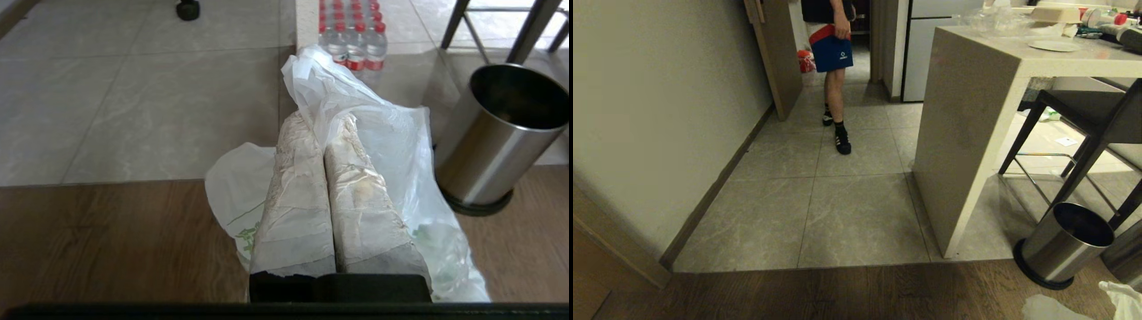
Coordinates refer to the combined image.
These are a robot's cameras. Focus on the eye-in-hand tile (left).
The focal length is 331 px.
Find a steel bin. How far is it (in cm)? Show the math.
Location: (504, 136)
Opposite edges: (455, 105), (530, 166)
Size in pixels = sqrt((530 - 455)^2 + (166 - 105)^2) = 97 px
Physical size: about 19.2 cm
Distance = focal length * physical size / size in pixels = 331 * 19.2 / 97 = 65.5 cm
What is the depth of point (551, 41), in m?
1.212
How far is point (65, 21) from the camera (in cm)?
150.7
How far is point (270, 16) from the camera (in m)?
1.481
